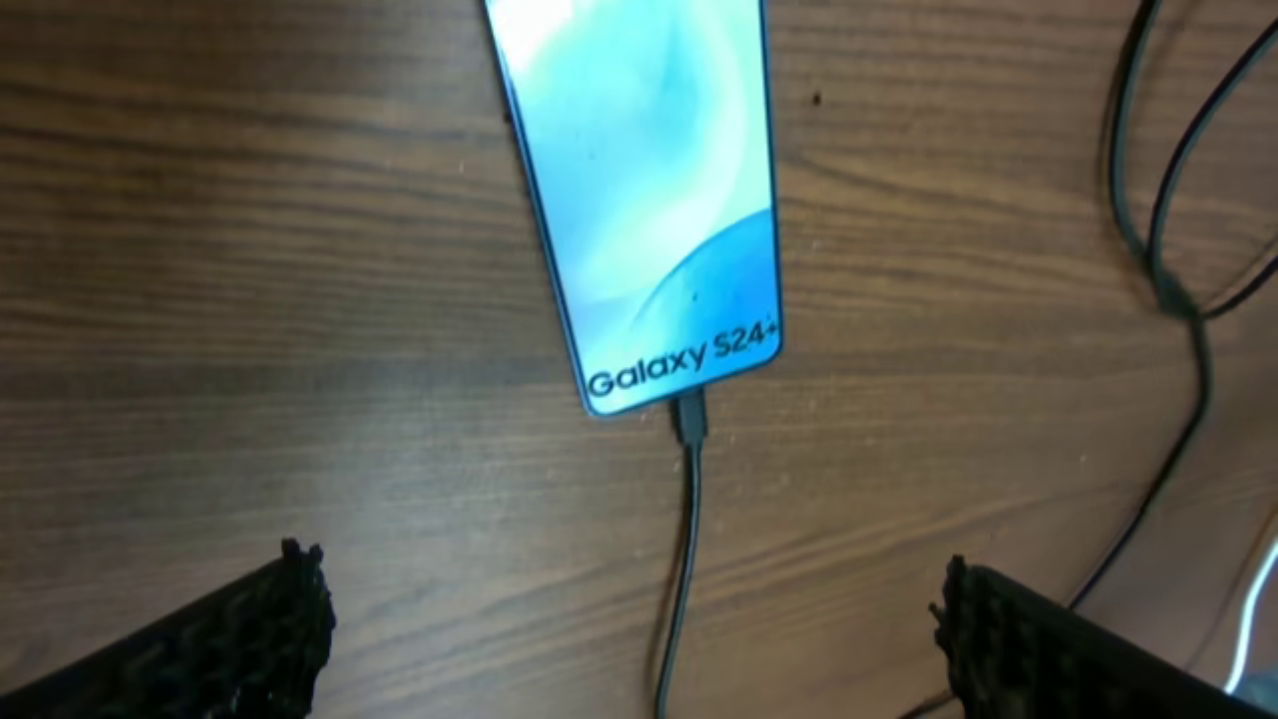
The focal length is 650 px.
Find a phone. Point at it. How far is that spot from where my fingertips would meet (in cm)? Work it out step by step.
Where the fingertips would meet: at (634, 591), depth ≈ 9.5 cm
Phone: at (636, 72), depth ≈ 17.5 cm
Ahead = object depth − fingertip depth = 17.5 − 9.5 = 8.0 cm
Right of the fingertips ≈ 0.0 cm
Down from the fingertips ≈ -11.2 cm
Distance = √(ahead² + right² + down²) = √(8.0² + 0.0² + (-11.2)²) = 13.8 cm
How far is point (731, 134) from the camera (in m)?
0.192
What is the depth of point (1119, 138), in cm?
25.2
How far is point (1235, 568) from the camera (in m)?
0.492
